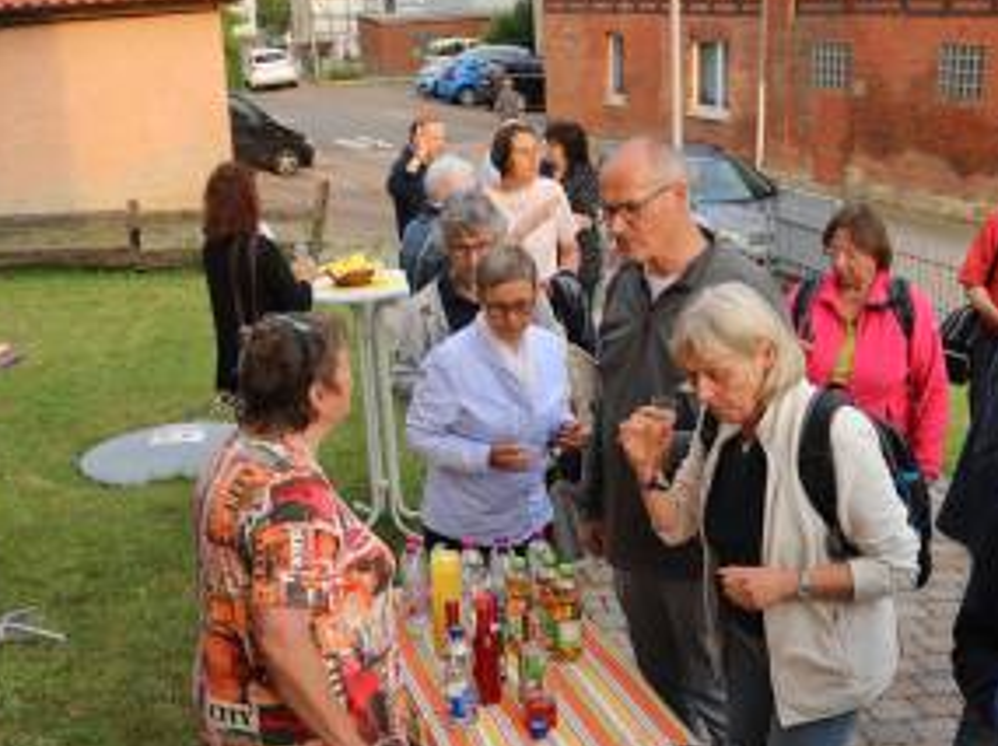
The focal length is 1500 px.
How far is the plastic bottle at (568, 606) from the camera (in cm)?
462.1
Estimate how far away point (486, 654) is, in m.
4.40
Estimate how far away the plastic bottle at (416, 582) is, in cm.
517.2
